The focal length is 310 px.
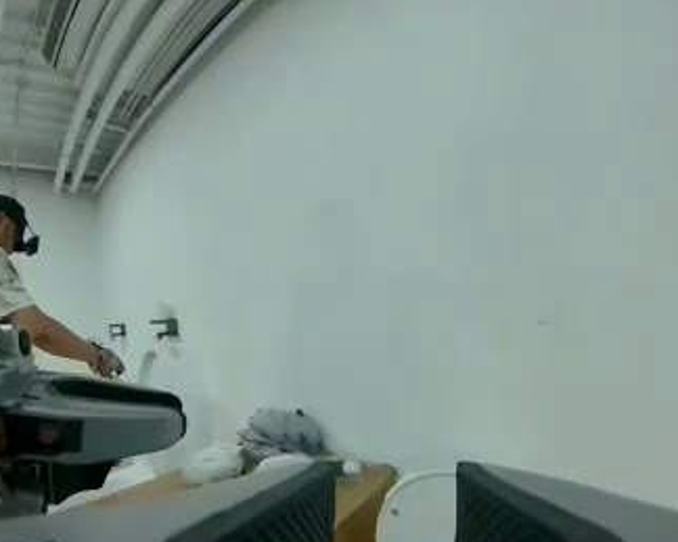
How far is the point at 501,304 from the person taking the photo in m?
0.61

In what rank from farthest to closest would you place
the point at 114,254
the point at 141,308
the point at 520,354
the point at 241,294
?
1. the point at 114,254
2. the point at 141,308
3. the point at 241,294
4. the point at 520,354

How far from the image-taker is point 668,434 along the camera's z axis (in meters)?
0.36

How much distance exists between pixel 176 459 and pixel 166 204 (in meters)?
1.37

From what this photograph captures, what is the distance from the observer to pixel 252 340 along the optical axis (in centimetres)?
117.7

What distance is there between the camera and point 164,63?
68.38 inches

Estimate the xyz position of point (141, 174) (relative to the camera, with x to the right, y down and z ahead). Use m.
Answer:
(-1.452, -0.715, 2.166)

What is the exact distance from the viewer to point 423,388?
0.72 meters

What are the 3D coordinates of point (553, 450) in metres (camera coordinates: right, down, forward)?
(0.447, 0.380, 0.507)

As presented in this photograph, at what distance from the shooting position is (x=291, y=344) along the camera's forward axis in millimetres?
1029

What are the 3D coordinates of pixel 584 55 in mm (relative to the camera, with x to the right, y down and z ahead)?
(511, -496, 502)

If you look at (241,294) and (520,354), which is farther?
(241,294)

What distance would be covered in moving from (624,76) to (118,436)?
0.92 meters

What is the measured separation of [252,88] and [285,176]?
1.743 ft

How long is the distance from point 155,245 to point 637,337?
2241 mm

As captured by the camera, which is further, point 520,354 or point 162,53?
point 162,53

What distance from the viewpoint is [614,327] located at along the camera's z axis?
0.46m

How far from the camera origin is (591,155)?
1.649 ft

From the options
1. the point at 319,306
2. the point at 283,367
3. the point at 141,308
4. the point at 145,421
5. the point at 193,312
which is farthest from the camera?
the point at 141,308

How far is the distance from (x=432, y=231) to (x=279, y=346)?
2.147 ft

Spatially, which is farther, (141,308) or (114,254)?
(114,254)

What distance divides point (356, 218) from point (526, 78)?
1.810 ft

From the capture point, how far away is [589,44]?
0.49 meters
